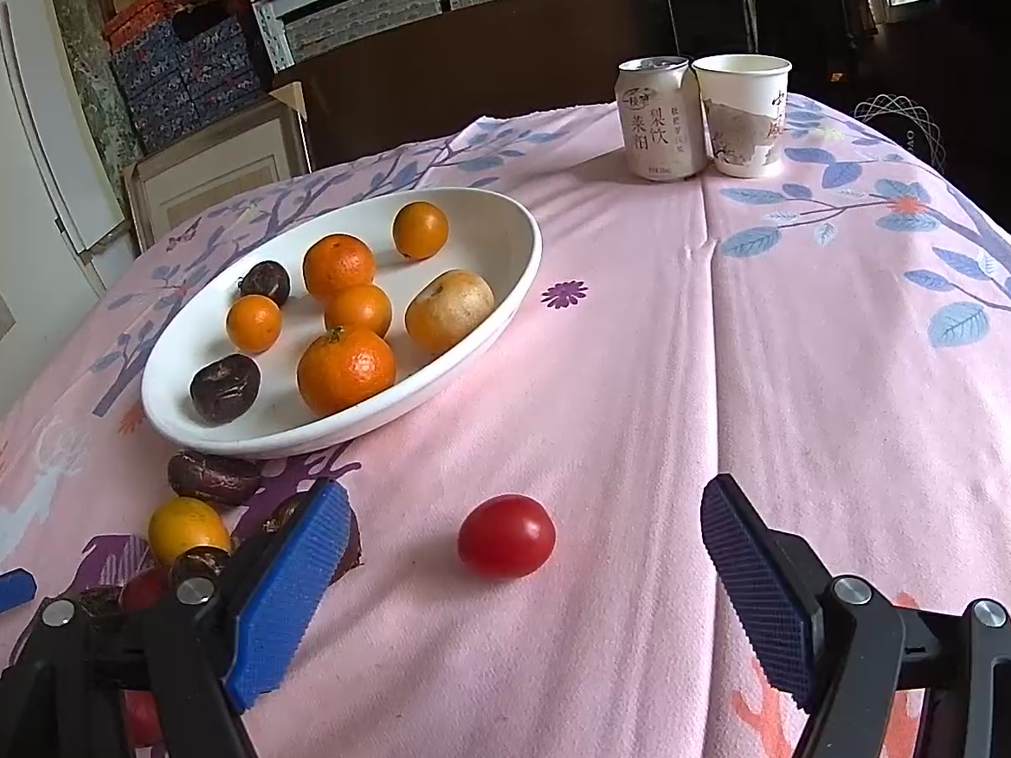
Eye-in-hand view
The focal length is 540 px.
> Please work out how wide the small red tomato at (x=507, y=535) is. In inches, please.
roughly 1.3 in
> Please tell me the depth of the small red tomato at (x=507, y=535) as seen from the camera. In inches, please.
roughly 6.2 in
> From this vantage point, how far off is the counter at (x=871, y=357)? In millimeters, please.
roughly 194 mm
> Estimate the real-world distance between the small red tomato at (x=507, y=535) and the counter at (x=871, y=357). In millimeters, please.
roughly 166 mm
